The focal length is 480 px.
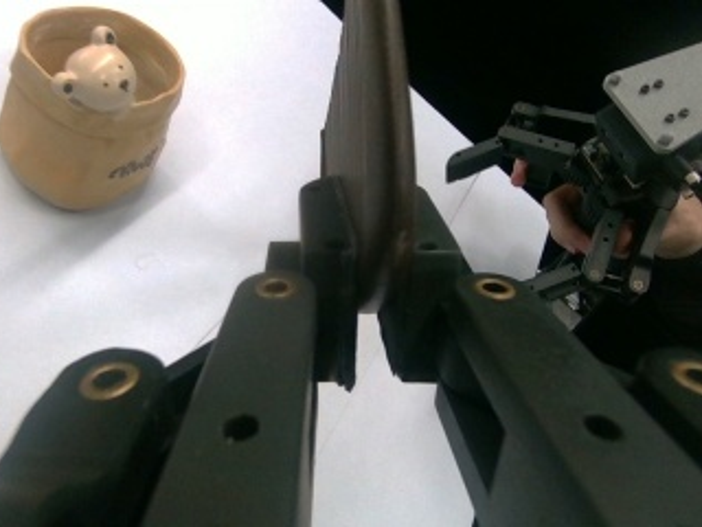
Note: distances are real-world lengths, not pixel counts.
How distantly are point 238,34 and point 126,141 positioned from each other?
245 millimetres

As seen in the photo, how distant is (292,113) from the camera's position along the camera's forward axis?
0.412 meters

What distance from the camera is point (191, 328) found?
10.37 inches

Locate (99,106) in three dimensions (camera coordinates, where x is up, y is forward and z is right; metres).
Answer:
(0.067, 0.197, -0.107)

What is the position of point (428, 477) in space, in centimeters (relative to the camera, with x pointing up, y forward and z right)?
(-13.4, 30.0, 4.8)

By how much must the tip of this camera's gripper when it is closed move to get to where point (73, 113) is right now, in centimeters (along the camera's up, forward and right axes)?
(6.3, 9.9, -12.4)

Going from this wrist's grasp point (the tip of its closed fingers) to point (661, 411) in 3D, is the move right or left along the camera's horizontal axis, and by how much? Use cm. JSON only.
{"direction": "right", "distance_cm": 4.0}

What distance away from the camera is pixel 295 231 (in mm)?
343

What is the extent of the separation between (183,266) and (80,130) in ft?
0.311

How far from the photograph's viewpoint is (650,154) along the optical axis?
261mm

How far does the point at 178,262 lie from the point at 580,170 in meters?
0.255

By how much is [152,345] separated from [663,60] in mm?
305

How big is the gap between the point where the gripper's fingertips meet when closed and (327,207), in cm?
1.0

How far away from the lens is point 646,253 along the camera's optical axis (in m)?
0.278

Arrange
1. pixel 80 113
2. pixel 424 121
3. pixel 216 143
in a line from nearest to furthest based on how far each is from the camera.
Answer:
pixel 80 113, pixel 216 143, pixel 424 121

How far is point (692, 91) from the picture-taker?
24.7 cm

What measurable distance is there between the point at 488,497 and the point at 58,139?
23.6cm

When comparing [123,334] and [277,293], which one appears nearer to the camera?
[277,293]

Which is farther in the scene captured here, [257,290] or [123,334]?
[123,334]

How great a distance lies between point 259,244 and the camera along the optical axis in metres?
0.319

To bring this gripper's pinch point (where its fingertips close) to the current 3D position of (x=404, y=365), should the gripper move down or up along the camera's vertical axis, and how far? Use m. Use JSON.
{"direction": "down", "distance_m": 0.024}

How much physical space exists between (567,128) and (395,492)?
0.833 ft

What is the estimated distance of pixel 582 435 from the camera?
0.177 feet

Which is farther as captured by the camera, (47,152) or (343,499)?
(343,499)

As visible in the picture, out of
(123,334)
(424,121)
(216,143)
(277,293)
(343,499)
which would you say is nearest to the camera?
(277,293)

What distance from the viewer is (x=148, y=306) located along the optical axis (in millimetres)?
255

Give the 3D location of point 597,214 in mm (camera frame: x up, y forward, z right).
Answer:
(30, 298, 150)
